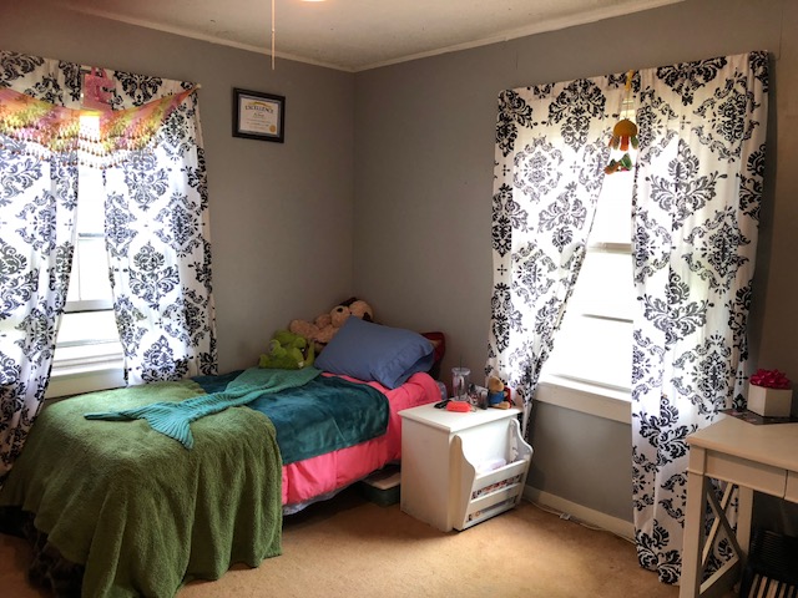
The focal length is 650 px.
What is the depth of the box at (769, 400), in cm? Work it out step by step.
Edge pixels: (747, 398), (791, 404)
Actual size ≈ 17.3 cm
Size in pixels = √((791 - 747)² + (404 - 398)²) = 44 px
Depth = focal length × actual size / size in pixels = 650 × 17.3 / 44 = 255.6 cm
